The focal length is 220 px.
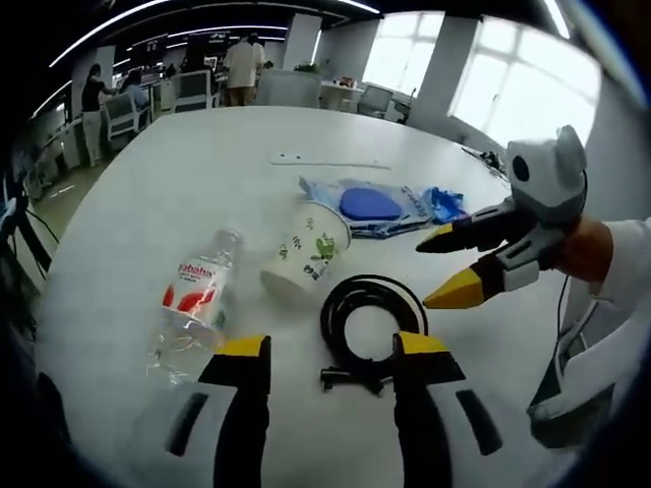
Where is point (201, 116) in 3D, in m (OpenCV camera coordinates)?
(-0.479, -0.461, 0.578)

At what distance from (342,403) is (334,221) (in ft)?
0.540

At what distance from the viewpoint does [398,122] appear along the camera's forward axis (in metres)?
2.592

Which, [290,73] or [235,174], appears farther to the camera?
[290,73]

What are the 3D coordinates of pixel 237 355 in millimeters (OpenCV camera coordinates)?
(-43, 52, 81)

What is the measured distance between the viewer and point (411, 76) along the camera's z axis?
2506 mm

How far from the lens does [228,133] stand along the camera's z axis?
1.547 ft

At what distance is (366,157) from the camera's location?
51.1cm

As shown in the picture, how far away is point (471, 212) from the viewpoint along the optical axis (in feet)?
1.467

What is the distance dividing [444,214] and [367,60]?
15.390ft

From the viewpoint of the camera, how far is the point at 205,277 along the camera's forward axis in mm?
138

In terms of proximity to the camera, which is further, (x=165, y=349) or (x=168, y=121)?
(x=168, y=121)

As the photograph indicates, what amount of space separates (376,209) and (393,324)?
178mm

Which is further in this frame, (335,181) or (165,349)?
(335,181)

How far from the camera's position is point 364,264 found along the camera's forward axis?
256 millimetres

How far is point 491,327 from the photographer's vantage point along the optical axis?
22.1cm

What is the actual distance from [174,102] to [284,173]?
237.8cm

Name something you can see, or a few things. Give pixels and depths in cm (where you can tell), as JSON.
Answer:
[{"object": "white table", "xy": [203, 172], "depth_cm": 32.5}, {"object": "coiled black cable", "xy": [369, 324]}, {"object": "tipped paper cup", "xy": [304, 263], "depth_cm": 17.0}]
